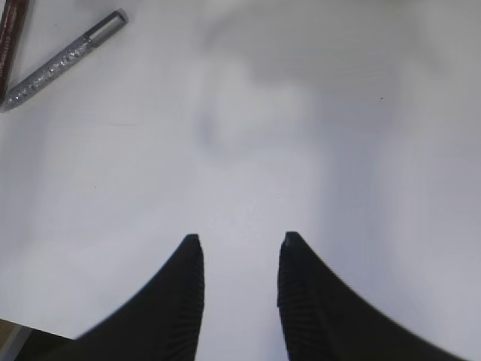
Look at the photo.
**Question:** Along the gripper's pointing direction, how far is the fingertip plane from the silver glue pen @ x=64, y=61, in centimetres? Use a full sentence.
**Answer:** Depth-wise, along the approach, the silver glue pen @ x=64, y=61 lies in front of the fingers by 21.5 centimetres.

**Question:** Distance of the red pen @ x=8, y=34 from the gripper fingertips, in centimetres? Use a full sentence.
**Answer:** From the fingertips, the distance to the red pen @ x=8, y=34 comes to 29.8 centimetres.

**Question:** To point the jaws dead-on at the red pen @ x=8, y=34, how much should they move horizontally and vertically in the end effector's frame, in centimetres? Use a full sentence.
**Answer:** To center the red pen @ x=8, y=34 on the tool axis, the gripper moves 18.5 centimetres to the left and 4.6 centimetres up.

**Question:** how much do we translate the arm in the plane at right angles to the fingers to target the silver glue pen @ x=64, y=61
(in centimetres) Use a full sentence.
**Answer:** Depth aside, aligning with the silver glue pen @ x=64, y=61 needs a move of 13.7 centimetres to the left and 2.6 centimetres up.

